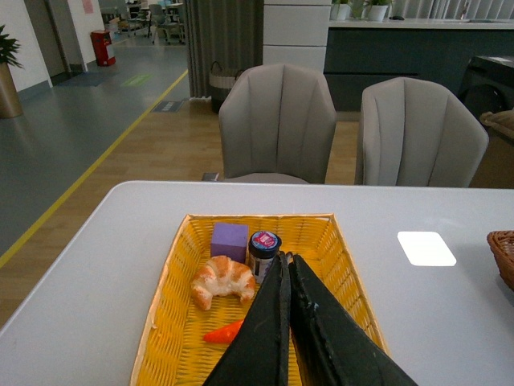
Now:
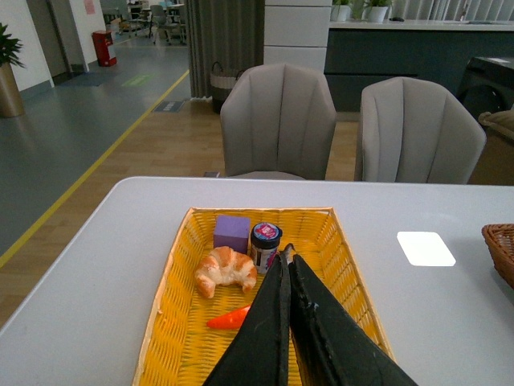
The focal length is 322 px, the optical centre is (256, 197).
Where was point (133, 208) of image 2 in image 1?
[129, 214]
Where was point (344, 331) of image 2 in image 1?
on the gripper
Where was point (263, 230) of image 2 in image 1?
[262, 239]
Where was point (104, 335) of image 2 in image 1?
[96, 350]
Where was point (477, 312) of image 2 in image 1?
[483, 323]
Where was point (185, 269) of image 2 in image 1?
[181, 280]
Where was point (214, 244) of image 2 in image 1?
[211, 252]
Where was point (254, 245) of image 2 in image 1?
[252, 254]
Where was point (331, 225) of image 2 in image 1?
[331, 232]
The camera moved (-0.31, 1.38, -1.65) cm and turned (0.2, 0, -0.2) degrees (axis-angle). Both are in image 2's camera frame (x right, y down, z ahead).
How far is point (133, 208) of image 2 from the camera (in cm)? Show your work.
Same point in image 1: (129, 214)
Lens distortion: small
Without the rotation = (129, 214) rotated by (-0.2, 0, 0.2) degrees = (129, 215)
Disparity in y = 215 - 208 = 7 px, too small to triangulate
Depth ≈ 73.3 cm
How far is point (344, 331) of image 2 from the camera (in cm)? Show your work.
Same point in image 1: it moves with the camera, so can't triangulate
Depth ≈ 6.7 cm
